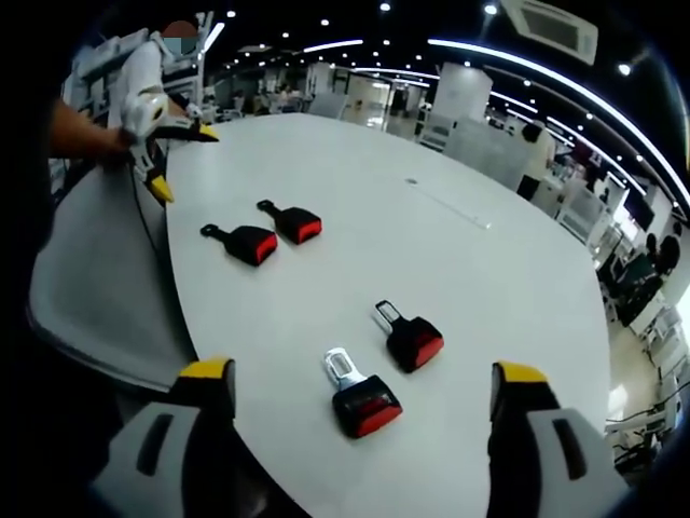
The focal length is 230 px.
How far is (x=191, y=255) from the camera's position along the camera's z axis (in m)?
0.285

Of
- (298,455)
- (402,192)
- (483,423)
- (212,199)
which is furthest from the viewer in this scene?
(402,192)

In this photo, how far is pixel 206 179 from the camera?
482mm

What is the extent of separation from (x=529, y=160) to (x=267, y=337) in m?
1.221

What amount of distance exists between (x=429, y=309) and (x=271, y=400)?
0.701 feet

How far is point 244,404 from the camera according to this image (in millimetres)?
163

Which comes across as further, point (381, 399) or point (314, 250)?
point (314, 250)

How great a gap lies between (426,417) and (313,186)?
0.482 metres

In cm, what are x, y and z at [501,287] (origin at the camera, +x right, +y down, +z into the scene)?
(25.4, 3.9, 32.9)

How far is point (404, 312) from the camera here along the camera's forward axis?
0.886ft

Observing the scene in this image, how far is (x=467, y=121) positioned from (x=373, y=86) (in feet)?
17.755

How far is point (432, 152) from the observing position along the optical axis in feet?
3.338

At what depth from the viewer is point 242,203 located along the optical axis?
15.91 inches

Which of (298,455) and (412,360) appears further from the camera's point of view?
(412,360)

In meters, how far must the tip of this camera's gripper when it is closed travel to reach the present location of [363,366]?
0.096

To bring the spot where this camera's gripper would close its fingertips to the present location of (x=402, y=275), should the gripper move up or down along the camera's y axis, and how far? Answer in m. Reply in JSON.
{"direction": "up", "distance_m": 0.046}

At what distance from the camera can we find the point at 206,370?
82 millimetres

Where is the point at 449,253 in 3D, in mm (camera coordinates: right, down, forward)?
(168, -20, 374)

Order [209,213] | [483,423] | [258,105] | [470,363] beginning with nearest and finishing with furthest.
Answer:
[483,423]
[470,363]
[209,213]
[258,105]

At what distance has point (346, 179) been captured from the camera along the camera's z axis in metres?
0.542

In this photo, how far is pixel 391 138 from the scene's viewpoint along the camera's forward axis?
111.4 cm

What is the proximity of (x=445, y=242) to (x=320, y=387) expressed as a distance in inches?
12.99

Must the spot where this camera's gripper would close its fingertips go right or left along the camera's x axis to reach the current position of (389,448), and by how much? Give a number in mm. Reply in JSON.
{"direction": "right", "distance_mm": 28}

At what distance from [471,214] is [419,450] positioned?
0.533 metres

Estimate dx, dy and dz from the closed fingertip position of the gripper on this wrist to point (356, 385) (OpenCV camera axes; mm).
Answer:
(-1, 41, 50)

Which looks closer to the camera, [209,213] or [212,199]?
[209,213]

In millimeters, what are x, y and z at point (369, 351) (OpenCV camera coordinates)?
(17, 90, 226)
